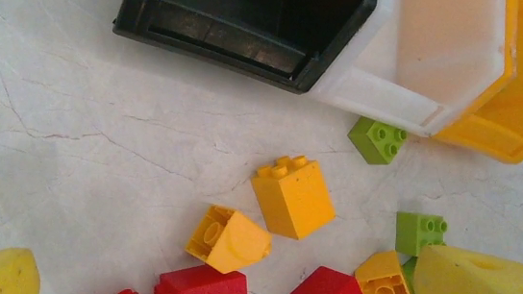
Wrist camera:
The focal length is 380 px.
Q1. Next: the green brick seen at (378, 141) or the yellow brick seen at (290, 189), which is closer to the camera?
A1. Looking at the green brick seen at (378, 141) and the yellow brick seen at (290, 189), the camera sits closer to the yellow brick.

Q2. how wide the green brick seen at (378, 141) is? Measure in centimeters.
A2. Side to side, the width of the green brick seen at (378, 141) is about 3.8 cm.

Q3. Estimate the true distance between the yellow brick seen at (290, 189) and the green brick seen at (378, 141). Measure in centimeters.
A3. distance from the yellow brick seen at (290, 189) to the green brick seen at (378, 141) is roughly 9.5 cm

